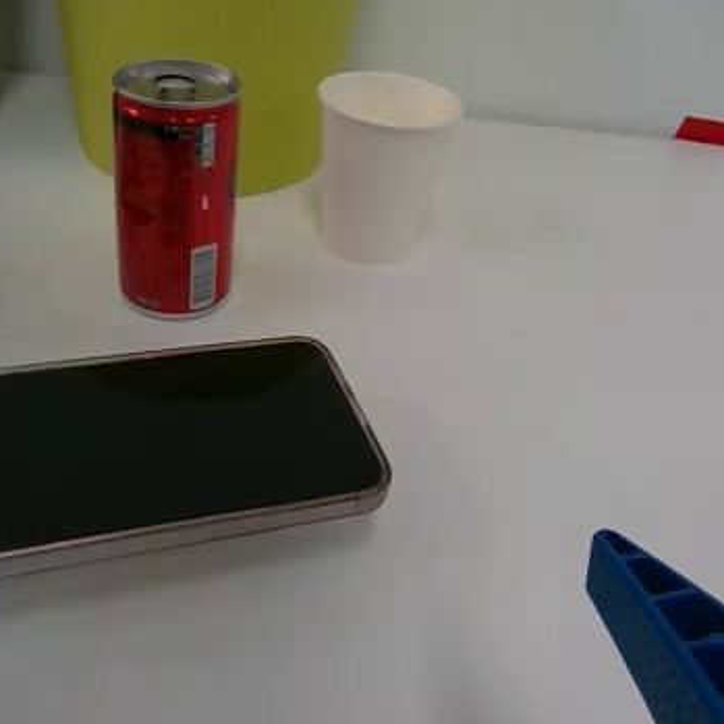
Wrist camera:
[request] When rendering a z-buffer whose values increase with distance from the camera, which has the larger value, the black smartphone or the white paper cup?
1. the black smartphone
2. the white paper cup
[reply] 2
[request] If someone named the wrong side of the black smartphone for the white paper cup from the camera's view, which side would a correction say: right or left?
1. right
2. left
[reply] 1
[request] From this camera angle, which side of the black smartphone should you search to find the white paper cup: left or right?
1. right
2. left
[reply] 1
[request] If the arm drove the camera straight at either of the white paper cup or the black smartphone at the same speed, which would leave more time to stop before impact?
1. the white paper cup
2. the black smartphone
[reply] 1
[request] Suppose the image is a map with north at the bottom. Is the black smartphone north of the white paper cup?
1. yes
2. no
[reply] 1
